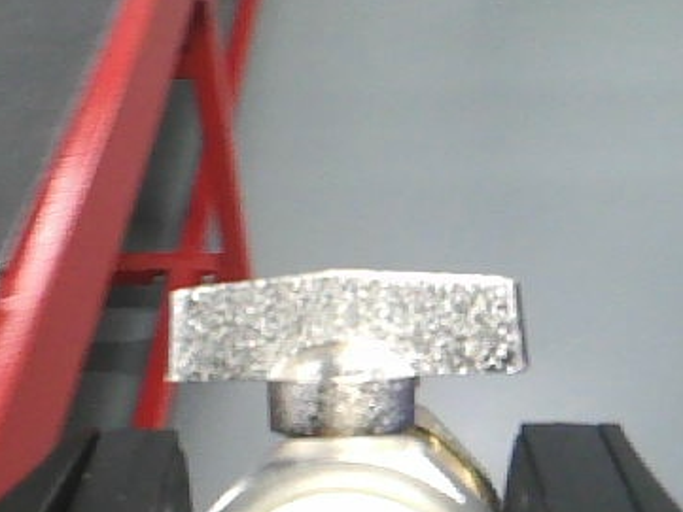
Point x=468, y=301 appears at a camera distance of 7 inches.
Point x=462, y=460 sits 5 inches from the camera.
From the lens, the valve at x=345, y=327 is about 7 inches away.
Straight-line distance, point x=354, y=42 to the valve at x=345, y=327: 79 inches.
Point x=137, y=65 appears at a camera distance of 33 inches.
The distance from the camera to point x=354, y=42 is 84 inches.
